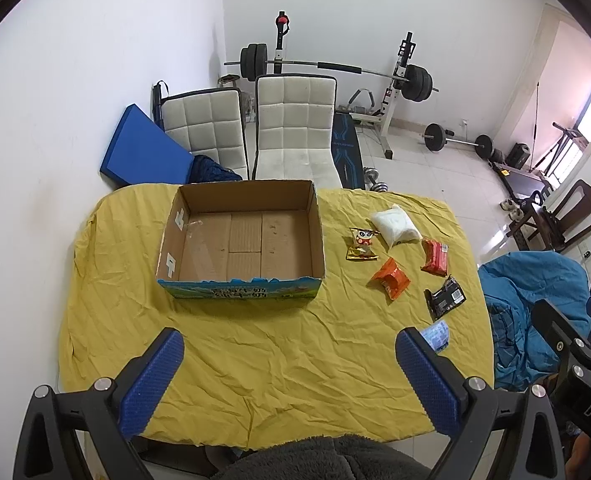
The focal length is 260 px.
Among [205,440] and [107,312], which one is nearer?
[205,440]

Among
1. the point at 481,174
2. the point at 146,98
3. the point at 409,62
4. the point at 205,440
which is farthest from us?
the point at 481,174

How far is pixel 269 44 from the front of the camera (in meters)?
1.672

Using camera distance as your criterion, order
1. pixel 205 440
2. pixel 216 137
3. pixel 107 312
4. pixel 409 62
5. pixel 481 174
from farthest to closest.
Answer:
pixel 481 174 > pixel 409 62 > pixel 216 137 > pixel 107 312 > pixel 205 440

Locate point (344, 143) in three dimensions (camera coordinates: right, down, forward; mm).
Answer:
(385, -758, 1836)

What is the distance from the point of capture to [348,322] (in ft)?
1.693

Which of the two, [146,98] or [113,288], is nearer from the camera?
[113,288]

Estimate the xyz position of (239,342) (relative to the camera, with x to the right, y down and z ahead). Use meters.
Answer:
(-0.113, 0.208, 0.474)

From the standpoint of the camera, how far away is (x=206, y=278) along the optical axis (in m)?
0.544

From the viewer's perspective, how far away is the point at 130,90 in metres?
0.686

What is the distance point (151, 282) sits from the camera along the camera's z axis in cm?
51.9

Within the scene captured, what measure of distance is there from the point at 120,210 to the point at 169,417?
0.569 m

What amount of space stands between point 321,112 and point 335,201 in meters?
0.730

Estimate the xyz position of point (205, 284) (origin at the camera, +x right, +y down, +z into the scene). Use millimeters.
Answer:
(-169, 82, 445)

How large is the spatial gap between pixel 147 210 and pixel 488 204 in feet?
8.621

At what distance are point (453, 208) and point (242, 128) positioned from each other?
1.755m

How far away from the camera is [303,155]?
1.304 m

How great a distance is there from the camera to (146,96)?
804 mm

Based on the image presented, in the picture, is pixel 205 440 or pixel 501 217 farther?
pixel 501 217

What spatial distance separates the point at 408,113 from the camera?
221.3cm

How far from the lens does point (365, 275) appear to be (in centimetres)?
58.5

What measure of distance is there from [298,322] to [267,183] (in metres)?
0.329

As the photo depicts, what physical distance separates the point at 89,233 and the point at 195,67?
51.87 inches
